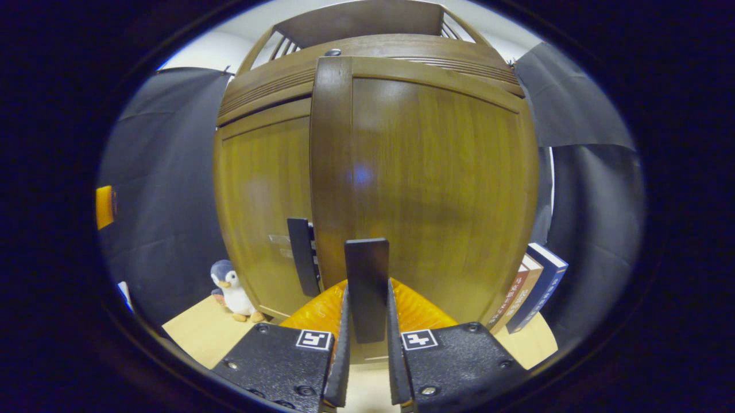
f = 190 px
Which object lies further away from the lens, the penguin plush at 232,292 or the spot at pixel 297,297? Answer in JSON. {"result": "penguin plush at 232,292"}
Taking 60 cm as the threshold, is the spot at pixel 276,272 beyond it from the camera? Answer in JSON. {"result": false}
What is the distance between the spot at pixel 304,104 and the penguin plush at 232,292, measured point to point (cm)? Answer in JSON. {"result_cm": 56.1}
Report the depth value at the spot at pixel 214,162. I need it in cm. Answer in JSON. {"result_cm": 26.2}
